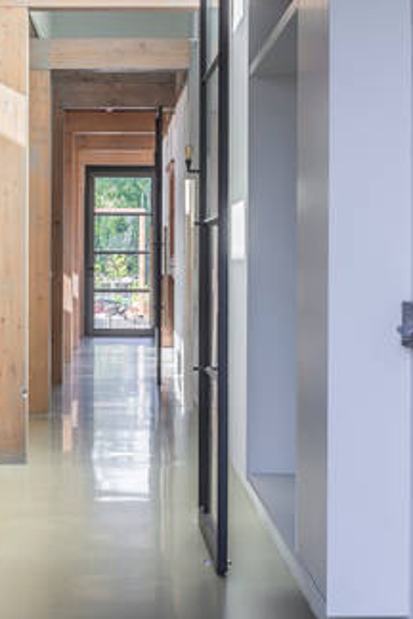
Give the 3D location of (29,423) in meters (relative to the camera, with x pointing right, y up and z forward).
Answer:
(-1.26, -0.81, 7.82)

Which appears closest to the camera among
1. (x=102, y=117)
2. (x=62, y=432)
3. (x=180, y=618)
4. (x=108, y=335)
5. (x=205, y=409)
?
(x=180, y=618)

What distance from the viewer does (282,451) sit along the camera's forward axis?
4.02 m

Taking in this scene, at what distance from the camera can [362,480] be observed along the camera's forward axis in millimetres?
2483

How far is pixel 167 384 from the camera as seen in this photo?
1023cm

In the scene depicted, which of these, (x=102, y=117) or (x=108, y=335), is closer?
(x=102, y=117)

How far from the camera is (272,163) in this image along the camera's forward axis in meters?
4.15

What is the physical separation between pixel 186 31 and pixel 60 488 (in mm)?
5343

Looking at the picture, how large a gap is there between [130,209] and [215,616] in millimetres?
13936

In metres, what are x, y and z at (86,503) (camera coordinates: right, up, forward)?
(-0.58, -0.94, 5.36)

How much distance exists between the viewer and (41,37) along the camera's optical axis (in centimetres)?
856

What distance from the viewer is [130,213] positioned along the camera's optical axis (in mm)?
17363

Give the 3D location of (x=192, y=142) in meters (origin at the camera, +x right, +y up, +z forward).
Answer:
(-0.12, 1.34, 8.79)

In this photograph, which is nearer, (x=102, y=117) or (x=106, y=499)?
(x=106, y=499)

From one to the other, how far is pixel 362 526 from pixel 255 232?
1.79 meters

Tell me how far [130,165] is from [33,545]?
13.1m

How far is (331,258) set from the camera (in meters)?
2.48

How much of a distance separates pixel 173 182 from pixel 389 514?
9465mm

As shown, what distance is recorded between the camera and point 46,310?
8320mm

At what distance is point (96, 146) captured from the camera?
16.2 metres

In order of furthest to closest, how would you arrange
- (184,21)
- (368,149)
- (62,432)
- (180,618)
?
(184,21), (62,432), (180,618), (368,149)

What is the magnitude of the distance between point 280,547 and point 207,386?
72cm
